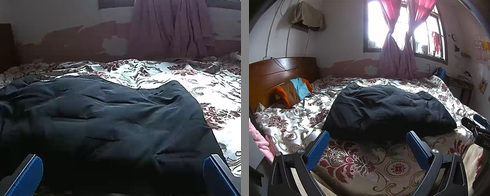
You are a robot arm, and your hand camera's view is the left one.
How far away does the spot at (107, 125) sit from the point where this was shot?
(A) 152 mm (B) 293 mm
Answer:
(B) 293 mm
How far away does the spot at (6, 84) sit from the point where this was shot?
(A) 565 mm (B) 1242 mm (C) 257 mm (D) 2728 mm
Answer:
(B) 1242 mm
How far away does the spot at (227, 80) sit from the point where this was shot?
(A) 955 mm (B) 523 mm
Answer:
(A) 955 mm
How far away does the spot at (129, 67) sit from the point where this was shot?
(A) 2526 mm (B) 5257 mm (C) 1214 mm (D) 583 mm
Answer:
(C) 1214 mm
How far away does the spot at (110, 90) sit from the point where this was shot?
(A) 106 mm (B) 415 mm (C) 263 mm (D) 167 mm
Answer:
(B) 415 mm
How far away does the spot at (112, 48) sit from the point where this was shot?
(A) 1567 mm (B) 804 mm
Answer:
(A) 1567 mm
